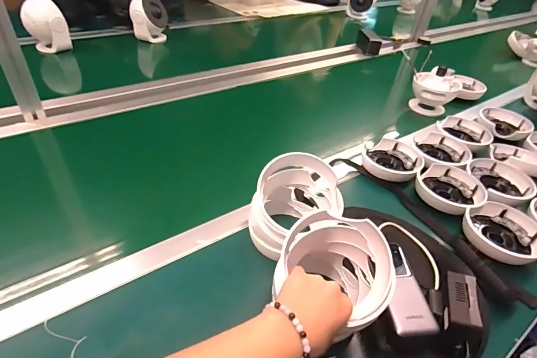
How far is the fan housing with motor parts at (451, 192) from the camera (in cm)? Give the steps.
Edge pixels: (415, 177), (486, 201)
True span ≈ 13.7 cm
Apparent span = sqrt((486 - 415)^2 + (201 - 177)^2) = 75 px
Focal length ≈ 340 px
Depth = focal length * true span / apparent span = 340 * 13.7 / 75 = 62.1 cm
